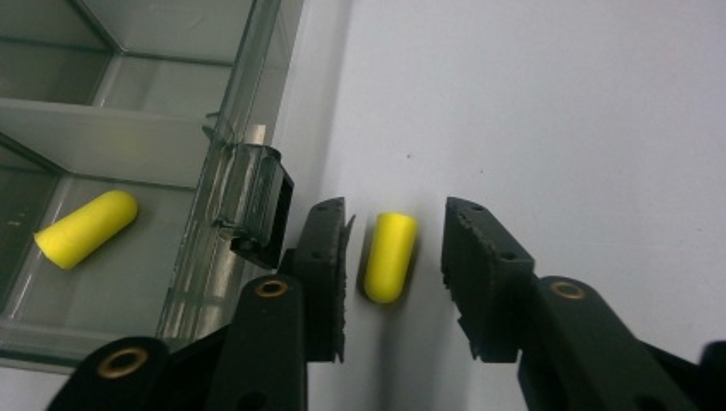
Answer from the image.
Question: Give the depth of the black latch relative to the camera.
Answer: Somewhere near 8.7 cm.

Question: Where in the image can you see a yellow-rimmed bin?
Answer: I can't see the yellow-rimmed bin here.

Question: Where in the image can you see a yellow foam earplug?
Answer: (389, 257)

